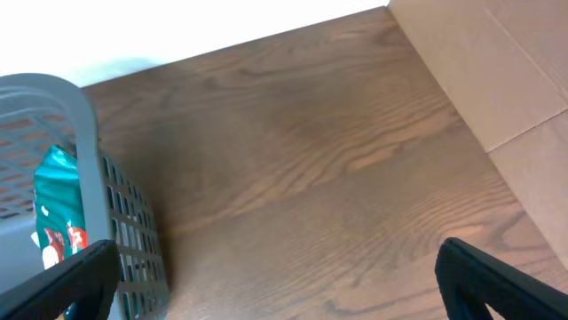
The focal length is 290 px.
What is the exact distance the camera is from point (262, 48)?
63.4 centimetres

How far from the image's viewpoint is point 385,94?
0.60 metres

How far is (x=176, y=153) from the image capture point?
538 millimetres

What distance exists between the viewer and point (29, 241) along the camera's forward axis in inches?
17.54

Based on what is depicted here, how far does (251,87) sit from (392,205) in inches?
14.12

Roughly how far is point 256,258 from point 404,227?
0.26 metres

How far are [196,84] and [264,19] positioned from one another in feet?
0.65

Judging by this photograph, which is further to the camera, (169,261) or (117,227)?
(169,261)

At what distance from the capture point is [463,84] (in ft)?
1.85

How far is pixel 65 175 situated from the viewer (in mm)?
290

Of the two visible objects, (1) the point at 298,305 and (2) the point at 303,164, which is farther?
(2) the point at 303,164

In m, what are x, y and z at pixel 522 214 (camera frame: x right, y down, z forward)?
(0.441, 0.102, 0.522)

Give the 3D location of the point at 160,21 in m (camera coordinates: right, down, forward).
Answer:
(-0.219, -0.248, 0.517)

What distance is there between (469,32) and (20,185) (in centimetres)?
75.0

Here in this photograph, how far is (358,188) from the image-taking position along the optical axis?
527 mm

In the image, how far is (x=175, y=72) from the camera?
0.60 m

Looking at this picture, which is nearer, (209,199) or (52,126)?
(52,126)
